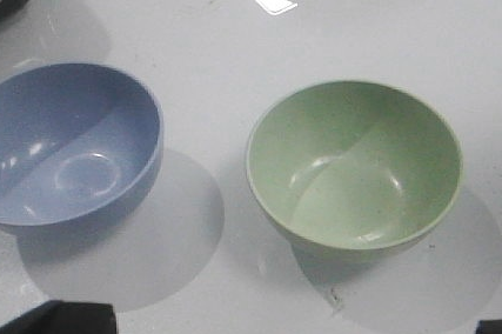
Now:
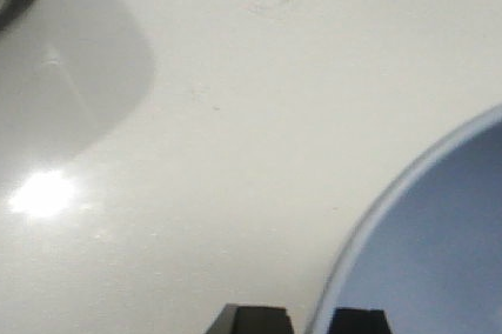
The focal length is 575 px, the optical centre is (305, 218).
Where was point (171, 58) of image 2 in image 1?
[121, 38]
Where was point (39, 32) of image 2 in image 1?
[28, 27]
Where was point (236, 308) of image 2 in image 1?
on the gripper
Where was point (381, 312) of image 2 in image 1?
on the gripper
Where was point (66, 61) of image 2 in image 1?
[45, 42]
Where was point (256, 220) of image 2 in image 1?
[177, 129]
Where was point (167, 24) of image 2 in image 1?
[121, 19]
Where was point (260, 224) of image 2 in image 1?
[180, 131]
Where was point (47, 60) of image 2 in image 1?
[32, 42]
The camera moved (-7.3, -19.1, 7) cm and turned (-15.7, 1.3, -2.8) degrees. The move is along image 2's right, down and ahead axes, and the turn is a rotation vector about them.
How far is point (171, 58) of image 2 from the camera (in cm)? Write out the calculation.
Match in image 1: (121, 38)
Lens distortion: small
Without the rotation = (121, 38) rotated by (15.7, -1.3, 2.8) degrees = (94, -170)
Shift in y = -170 - 58 = -228 px
Pixels from centre = -170 - 218 = -388 px
Depth = (focal length * move down - pixels from centre * move ahead) / shift = (575 * (-19.1) - (-388) * 7) / (-228) = (-10982.5 - (-2716)) / (-228) = -8266.5 / (-228) = 36.3 cm
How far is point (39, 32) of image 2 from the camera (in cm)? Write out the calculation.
Match in image 1: (28, 27)
Lens distortion: small
Without the rotation = (28, 27) rotated by (15.7, -1.3, 2.8) degrees = (-16, -192)
Shift in y = -192 - 32 = -224 px
Pixels from centre = -192 - 218 = -410 px
Depth = (focal length * move down - pixels from centre * move ahead) / shift = (575 * (-19.1) - (-410) * 7) / (-224) = (-10982.5 - (-2870)) / (-224) = -8112.5 / (-224) = 36.2 cm
